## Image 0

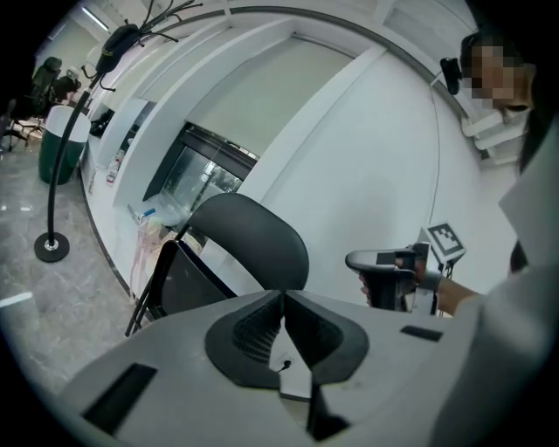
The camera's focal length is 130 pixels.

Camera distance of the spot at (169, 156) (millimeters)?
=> 746 mm.
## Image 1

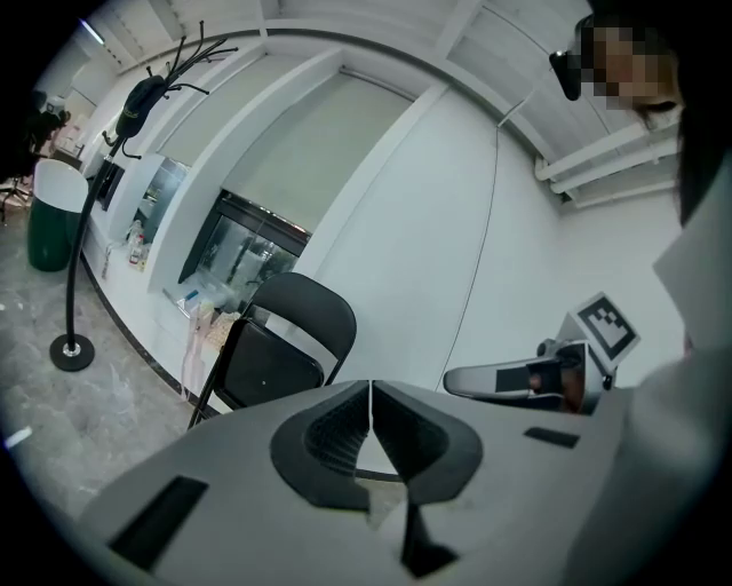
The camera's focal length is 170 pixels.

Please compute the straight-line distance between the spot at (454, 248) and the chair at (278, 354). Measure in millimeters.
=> 912 mm.
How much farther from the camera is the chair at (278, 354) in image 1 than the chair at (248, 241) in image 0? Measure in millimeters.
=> 181 mm.
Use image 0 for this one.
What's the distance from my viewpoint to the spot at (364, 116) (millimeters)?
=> 440 mm.
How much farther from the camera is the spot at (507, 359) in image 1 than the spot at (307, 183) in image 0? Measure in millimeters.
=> 421 mm.
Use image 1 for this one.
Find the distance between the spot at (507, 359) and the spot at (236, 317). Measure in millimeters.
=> 1643 mm.
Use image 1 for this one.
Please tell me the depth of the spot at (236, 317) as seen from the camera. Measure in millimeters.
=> 822 mm.
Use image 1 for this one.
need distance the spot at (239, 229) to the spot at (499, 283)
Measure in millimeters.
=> 1655 mm.
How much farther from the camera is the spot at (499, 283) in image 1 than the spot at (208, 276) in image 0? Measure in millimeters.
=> 504 mm.
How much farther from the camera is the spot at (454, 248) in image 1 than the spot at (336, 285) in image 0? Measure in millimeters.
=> 333 mm.
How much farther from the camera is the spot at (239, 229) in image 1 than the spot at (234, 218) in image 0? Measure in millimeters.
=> 553 mm.
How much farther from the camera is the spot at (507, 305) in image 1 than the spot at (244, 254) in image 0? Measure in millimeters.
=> 474 mm.
